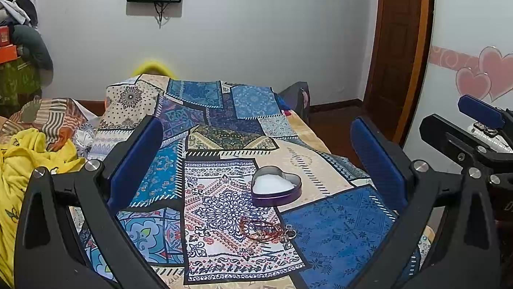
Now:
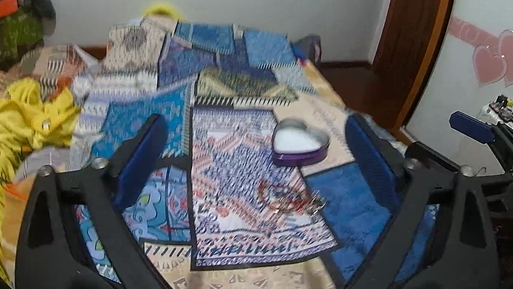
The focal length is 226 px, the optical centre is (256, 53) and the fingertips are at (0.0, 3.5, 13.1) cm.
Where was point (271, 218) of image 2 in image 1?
[250, 246]
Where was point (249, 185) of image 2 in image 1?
[232, 221]
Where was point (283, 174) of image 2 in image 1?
[261, 211]
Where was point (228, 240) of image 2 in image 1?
[213, 261]
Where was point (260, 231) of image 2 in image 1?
[240, 255]
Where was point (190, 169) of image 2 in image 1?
[183, 210]
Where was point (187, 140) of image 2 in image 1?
[180, 186]
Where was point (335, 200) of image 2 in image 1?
[306, 231]
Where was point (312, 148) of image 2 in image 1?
[286, 189]
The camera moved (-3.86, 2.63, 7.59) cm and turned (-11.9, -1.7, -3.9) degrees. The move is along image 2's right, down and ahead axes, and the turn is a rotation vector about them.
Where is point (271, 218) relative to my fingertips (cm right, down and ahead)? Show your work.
Same point in image 1: (250, 246)
Lens distortion: too large to triangulate
Estimated depth ≈ 23.4 cm
Right of the camera ≈ 2.0 cm
Down from the camera ≈ 21.3 cm
From the fingertips = (right, down, depth) - fingertips = (2.0, 21.3, 23.4) - (0.0, 3.5, 13.1) = (2.0, 17.8, 10.3) cm
Between the fingers? no
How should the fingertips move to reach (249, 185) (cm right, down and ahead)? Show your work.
Same point in image 1: (232, 221)
Lens distortion: too large to triangulate
Estimated depth ≈ 28.8 cm
Right of the camera ≈ -1.0 cm
Down from the camera ≈ 19.2 cm
From the fingertips = (right, down, depth) - fingertips = (-1.0, 19.2, 28.8) - (0.0, 3.5, 13.1) = (-1.0, 15.7, 15.7) cm
Between the fingers? no
